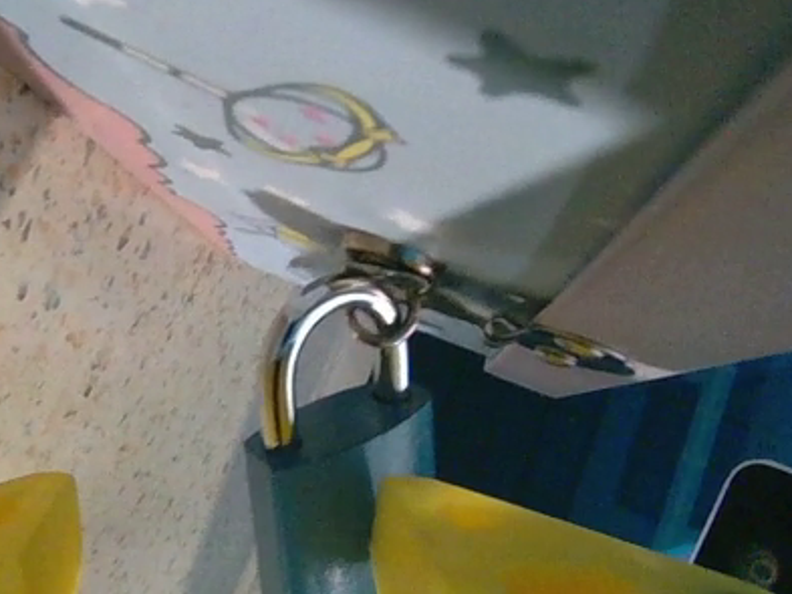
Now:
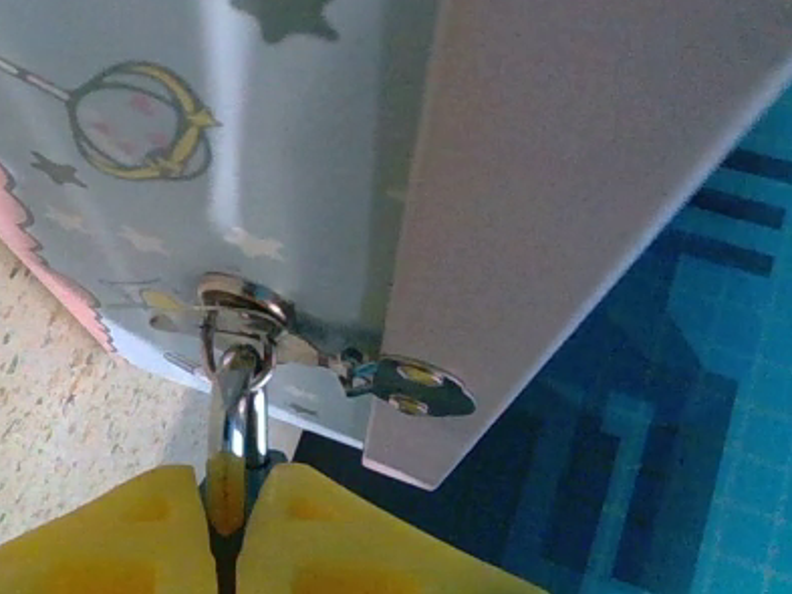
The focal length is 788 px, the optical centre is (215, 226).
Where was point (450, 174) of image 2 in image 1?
moved
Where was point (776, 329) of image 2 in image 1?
out of view
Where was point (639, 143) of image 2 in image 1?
out of view
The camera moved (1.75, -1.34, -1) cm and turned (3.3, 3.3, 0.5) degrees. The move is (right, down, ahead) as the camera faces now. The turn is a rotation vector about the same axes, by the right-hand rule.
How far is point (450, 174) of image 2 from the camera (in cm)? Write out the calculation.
Same point in image 1: it moved, so can't triangulate
Estimated depth: about 5.3 cm
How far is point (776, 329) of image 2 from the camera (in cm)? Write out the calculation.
Same point in image 1: out of view, so can't triangulate
Estimated depth: about 61.7 cm
